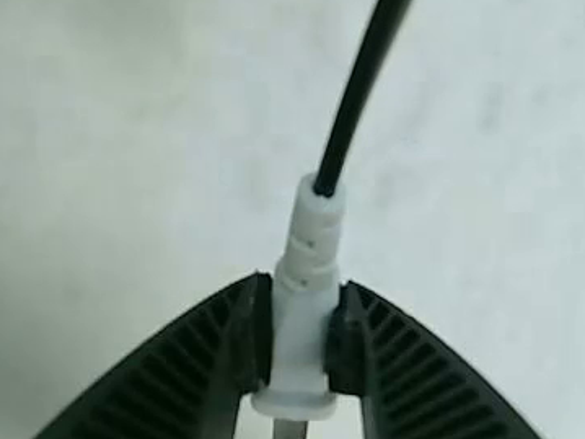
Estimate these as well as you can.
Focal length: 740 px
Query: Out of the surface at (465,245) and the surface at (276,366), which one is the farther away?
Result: the surface at (465,245)
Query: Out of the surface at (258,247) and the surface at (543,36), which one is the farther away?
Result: the surface at (258,247)
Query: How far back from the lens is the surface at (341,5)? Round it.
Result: 0.20 meters
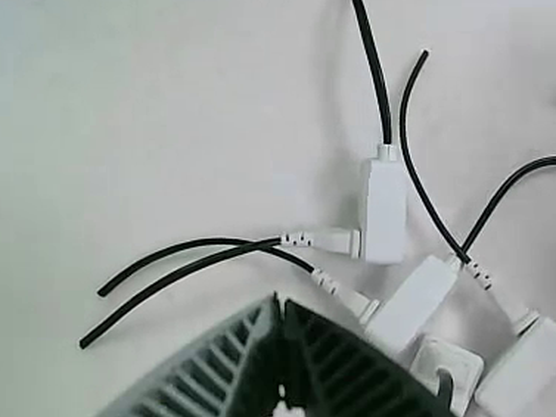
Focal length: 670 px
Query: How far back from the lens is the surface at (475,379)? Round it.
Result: 0.30 meters
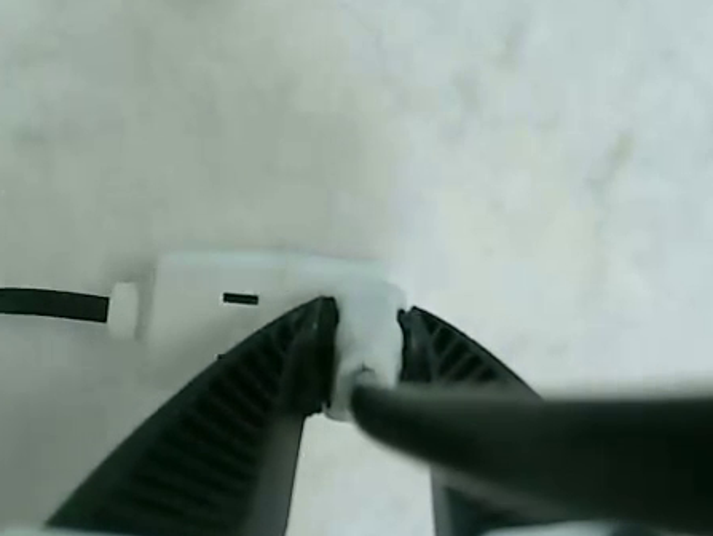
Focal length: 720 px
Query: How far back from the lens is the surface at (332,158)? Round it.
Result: 0.17 meters
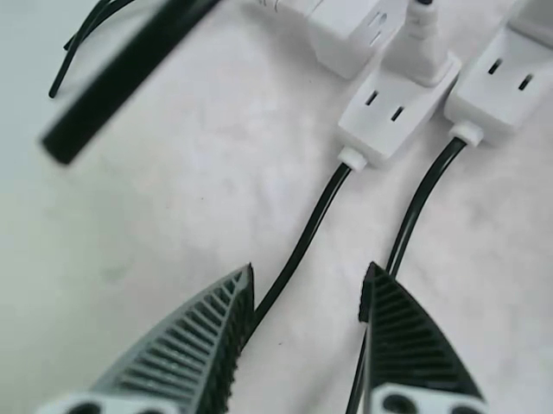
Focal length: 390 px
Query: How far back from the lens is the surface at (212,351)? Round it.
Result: 0.09 meters
